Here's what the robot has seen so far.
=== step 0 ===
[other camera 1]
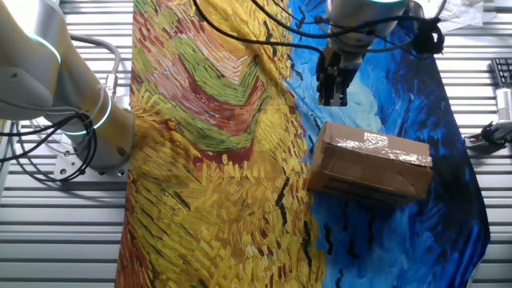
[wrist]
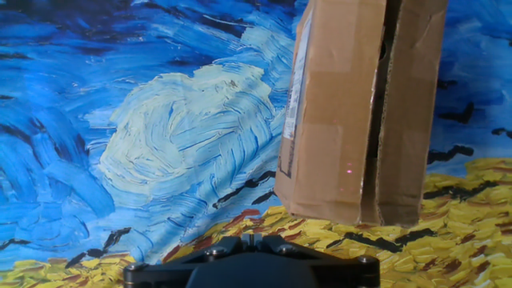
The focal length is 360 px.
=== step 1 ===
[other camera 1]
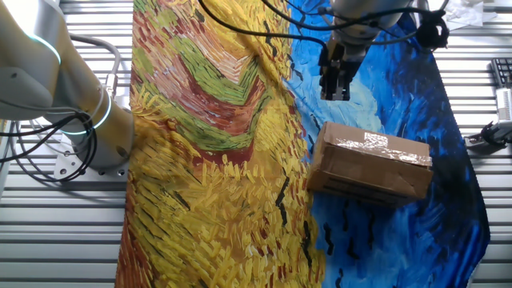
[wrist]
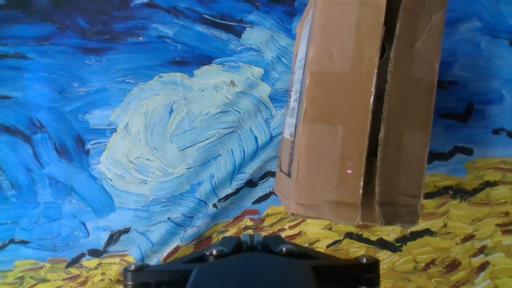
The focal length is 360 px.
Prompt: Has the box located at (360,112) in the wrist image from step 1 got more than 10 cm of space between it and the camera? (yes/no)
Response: Yes

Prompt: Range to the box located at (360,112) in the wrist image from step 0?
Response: About 30 cm

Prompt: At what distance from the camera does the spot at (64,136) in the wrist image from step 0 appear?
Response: About 43 cm

